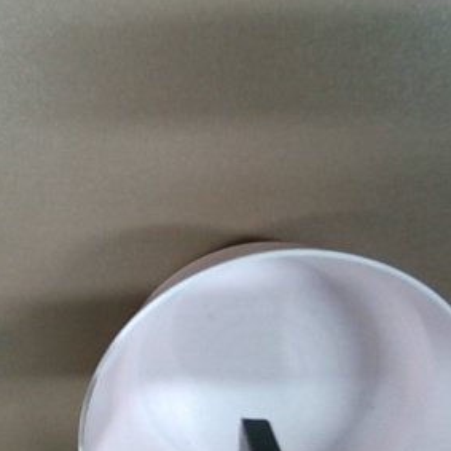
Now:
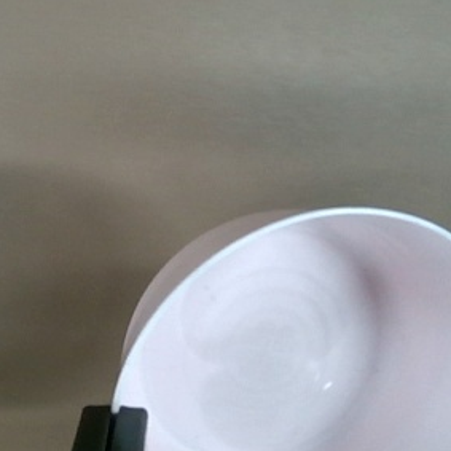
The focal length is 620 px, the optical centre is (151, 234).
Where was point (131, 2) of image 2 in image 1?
out of view
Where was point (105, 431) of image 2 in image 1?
on the gripper
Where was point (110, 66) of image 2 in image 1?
out of view
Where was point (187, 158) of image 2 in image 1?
out of view
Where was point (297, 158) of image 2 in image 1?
out of view
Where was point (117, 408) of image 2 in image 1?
on the gripper
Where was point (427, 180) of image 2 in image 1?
out of view
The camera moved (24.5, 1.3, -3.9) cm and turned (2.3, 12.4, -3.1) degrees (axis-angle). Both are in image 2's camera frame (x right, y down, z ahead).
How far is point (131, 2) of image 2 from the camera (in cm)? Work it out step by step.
In image 1: out of view, so can't triangulate
Depth: about 27.1 cm
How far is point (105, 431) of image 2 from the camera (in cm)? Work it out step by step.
In image 1: it moves with the camera, so can't triangulate
Depth: about 14.7 cm
